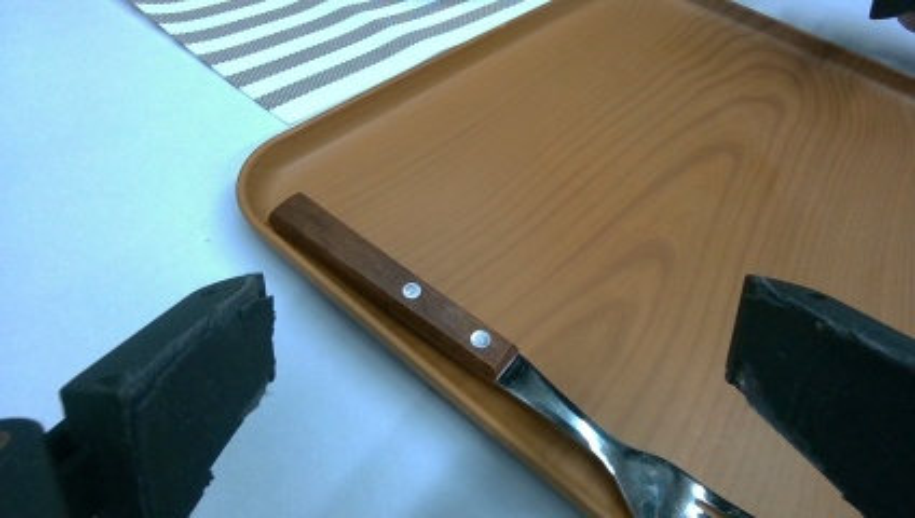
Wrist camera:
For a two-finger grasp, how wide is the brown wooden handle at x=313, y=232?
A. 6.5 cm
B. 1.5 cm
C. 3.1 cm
B
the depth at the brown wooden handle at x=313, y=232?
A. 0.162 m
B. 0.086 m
A
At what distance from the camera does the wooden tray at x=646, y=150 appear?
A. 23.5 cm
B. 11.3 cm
A
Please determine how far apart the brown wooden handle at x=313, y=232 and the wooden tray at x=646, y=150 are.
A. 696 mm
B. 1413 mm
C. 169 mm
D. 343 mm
C
